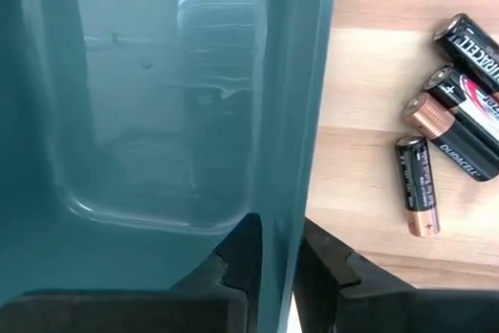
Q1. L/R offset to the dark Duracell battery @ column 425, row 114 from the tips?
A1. Measured sideways from the fingers, the position of the dark Duracell battery @ column 425, row 114 is 6.8cm right.

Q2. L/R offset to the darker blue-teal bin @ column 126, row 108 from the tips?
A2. Measured sideways from the fingers, the position of the darker blue-teal bin is 6.8cm left.

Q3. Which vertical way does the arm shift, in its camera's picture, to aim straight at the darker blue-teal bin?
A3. Per the wrist feed, pointing the jaws at the darker blue-teal bin needs a move up.

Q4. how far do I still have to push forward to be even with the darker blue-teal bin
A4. The fingertips would draw level with the darker blue-teal bin after a forward move of 6.2cm.

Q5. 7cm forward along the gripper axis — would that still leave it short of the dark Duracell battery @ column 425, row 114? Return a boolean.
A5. false

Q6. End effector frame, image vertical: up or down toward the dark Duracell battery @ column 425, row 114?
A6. Aiming the end effector at the dark Duracell battery @ column 425, row 114 requires, in the camera image, a move up.

